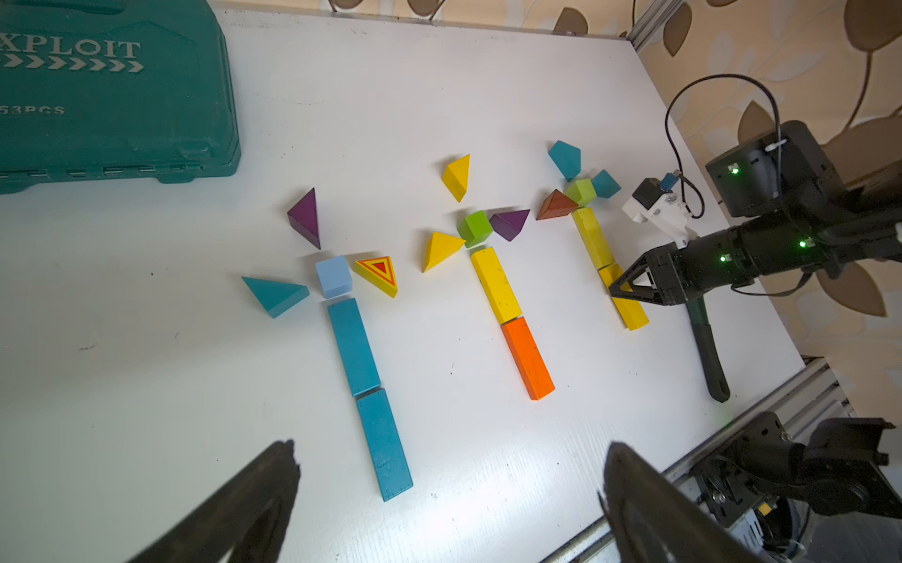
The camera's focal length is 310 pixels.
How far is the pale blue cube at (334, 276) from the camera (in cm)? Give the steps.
Physical size ≈ 3.6 cm
Endpoints: (329, 259), (340, 295)
Apparent size = √((340 - 329)² + (295 - 259)²) = 38 px
Depth = focal length × physical size / apparent size = 310 × 3.6 / 38 = 29.4 cm
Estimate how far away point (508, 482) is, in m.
0.338
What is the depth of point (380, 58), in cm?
46.3
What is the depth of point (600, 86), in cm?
61.6
